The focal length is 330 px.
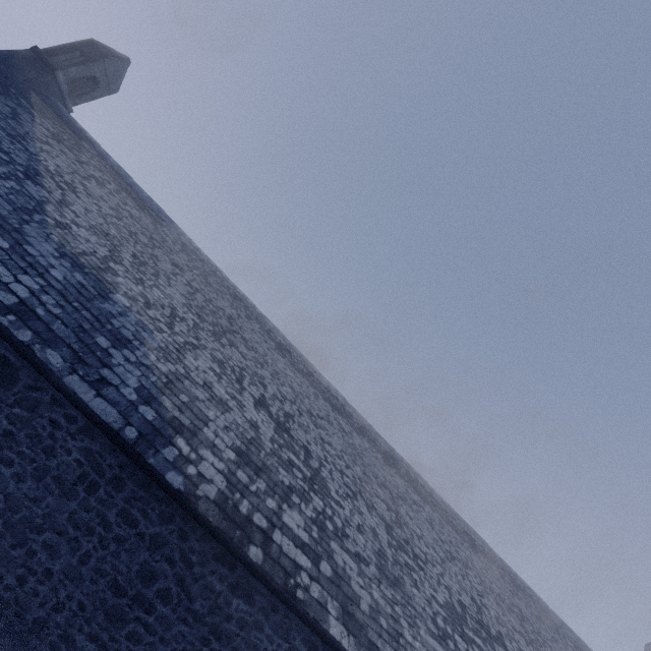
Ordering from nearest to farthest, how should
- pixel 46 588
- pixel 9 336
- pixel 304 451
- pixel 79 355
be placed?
pixel 46 588
pixel 9 336
pixel 79 355
pixel 304 451

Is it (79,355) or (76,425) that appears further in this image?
(79,355)

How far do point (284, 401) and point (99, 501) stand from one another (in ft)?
19.4

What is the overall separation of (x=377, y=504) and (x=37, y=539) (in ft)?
29.3

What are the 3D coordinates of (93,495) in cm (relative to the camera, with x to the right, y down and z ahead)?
(-389, 285, 544)

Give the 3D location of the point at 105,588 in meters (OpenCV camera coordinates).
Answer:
(-3.50, 4.18, 5.18)

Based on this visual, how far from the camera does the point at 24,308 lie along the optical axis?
600 cm

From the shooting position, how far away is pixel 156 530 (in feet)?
18.5

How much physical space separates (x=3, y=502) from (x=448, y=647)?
33.8 feet

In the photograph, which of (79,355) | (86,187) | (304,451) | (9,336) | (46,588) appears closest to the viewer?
(46,588)

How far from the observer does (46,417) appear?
5.50 m

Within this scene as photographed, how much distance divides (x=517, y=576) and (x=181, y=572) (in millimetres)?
17156

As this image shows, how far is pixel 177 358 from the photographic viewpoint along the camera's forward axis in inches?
321

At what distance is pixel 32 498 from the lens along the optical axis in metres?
5.14

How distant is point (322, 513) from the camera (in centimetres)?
828

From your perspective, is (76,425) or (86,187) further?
(86,187)

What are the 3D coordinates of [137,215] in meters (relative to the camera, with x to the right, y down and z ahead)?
(-6.95, -4.08, 12.05)

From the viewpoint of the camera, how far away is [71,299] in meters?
6.95

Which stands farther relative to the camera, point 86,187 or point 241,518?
point 86,187

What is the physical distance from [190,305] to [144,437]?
528 centimetres

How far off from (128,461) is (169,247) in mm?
8667

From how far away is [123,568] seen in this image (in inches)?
210

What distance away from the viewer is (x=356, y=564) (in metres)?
7.92
